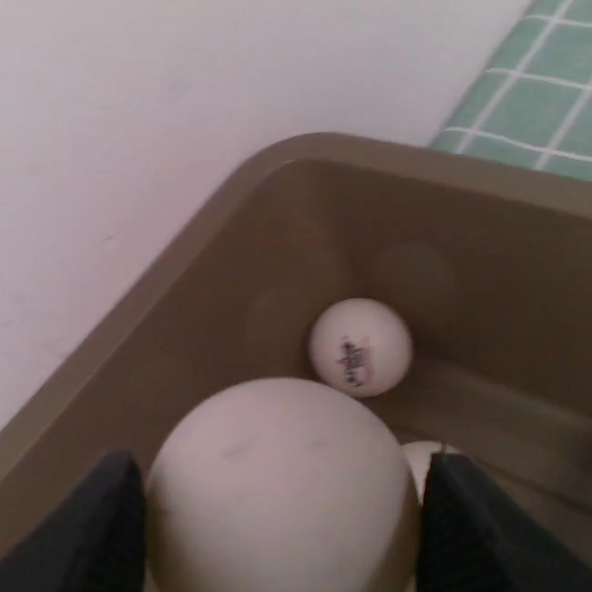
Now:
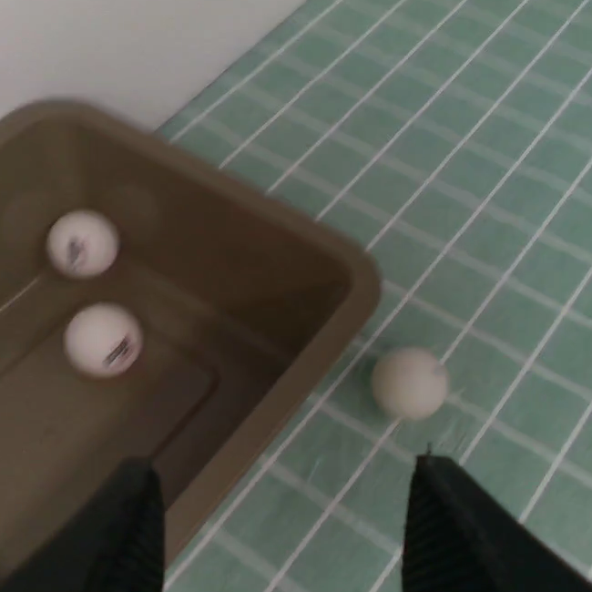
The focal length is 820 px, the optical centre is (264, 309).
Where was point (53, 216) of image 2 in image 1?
[310, 315]
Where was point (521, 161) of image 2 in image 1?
out of view
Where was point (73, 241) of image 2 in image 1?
[347, 342]
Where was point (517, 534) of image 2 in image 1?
on the gripper
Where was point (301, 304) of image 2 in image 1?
out of view
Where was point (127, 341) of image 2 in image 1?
hidden
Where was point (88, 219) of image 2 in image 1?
[361, 309]
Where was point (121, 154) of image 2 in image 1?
[394, 197]
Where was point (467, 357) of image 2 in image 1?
out of view
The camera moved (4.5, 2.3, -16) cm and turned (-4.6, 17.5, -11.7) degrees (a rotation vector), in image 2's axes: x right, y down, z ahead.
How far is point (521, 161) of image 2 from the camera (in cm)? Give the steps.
Match in image 1: out of view, so can't triangulate
Estimated depth ≈ 60.2 cm
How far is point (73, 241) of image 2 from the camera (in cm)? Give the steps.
Match in image 1: (347, 342)
Lens distortion: small
Without the rotation = (347, 342) rotated by (4.6, -17.5, 11.7) degrees = (94, 267)
Disparity in y = 267 - 241 = 26 px
Pixels from centre = 267 - 309 = -42 px
Depth = (focal length × move down - pixels from centre × move ahead) / disparity = (820 × 2.3 - (-42) × (-16)) / 26 = (1886 - 672) / 26 = 1214 / 26 = 46.7 cm
